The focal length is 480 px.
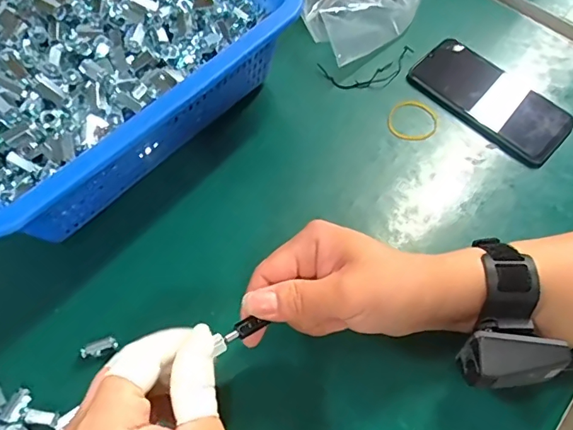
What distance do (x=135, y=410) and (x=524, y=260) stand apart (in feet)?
0.80

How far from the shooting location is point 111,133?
0.34 m

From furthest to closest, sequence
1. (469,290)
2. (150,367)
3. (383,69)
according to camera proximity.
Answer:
(383,69) > (469,290) > (150,367)

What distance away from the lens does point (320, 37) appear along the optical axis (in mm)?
460

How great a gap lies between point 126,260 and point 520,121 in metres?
0.37

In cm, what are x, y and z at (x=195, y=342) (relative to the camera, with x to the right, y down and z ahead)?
(-4.9, 7.0, 26.8)

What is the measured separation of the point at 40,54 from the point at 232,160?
0.16 metres

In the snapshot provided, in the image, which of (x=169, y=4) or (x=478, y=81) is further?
(x=478, y=81)

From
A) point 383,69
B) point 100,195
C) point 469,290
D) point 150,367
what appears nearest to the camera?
point 150,367

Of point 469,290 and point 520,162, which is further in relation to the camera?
point 520,162

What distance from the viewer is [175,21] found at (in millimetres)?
383

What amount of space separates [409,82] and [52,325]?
37.3 centimetres

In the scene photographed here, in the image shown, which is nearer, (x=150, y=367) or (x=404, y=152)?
(x=150, y=367)

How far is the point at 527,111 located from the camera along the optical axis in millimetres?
429

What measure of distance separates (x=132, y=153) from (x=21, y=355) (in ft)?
0.53

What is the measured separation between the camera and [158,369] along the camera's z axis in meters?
0.26

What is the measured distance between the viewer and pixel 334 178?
1.387 ft

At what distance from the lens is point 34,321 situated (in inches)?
14.74

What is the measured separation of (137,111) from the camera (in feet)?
1.13

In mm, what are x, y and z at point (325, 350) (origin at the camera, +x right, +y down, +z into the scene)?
(29, 98, 343)

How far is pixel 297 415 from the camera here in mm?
327

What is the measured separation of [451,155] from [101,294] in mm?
315

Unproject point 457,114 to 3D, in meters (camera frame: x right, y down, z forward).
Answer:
(0.164, -0.096, 0.440)
